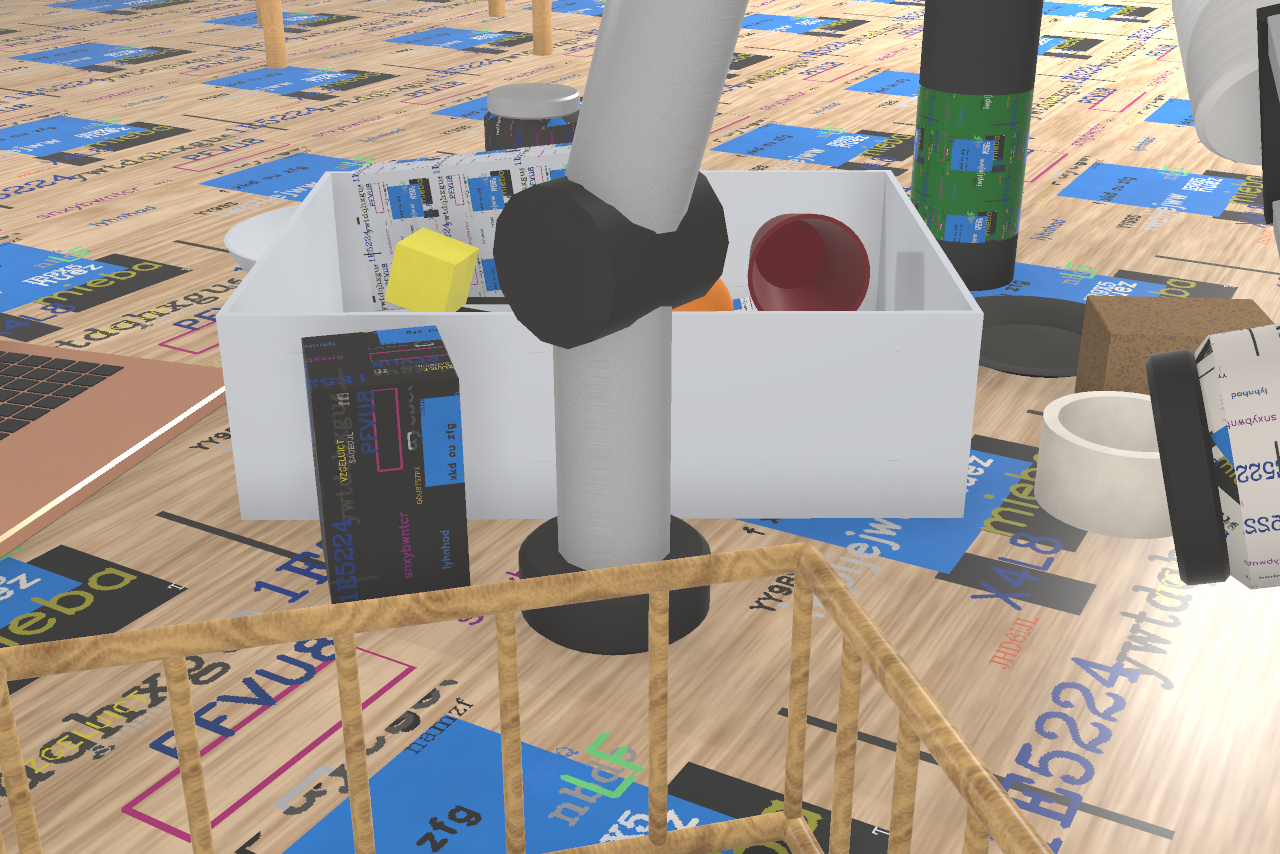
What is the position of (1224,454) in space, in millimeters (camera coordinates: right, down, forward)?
(173, 8, 433)

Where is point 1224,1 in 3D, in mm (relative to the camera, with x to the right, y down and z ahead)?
(206, -150, 516)

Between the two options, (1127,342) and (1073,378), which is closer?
(1127,342)

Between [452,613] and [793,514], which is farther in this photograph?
[793,514]

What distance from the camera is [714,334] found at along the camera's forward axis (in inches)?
30.20

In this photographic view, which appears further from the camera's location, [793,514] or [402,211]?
[402,211]

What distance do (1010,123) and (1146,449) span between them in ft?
1.181

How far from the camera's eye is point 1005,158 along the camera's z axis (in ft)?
3.692

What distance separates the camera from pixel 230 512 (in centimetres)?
81.9

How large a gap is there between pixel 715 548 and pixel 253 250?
56.7 centimetres

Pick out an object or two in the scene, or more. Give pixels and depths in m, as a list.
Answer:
- jar (1222, 454): 0.433 m
- cup (807, 265): 0.994 m

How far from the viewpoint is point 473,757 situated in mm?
615

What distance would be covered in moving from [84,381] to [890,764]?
0.610 m

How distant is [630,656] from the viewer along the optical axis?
0.685 meters

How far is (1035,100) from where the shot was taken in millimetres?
1838

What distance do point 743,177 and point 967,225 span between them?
21.4cm

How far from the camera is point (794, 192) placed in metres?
1.038

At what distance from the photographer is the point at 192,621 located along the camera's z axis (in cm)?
71.4
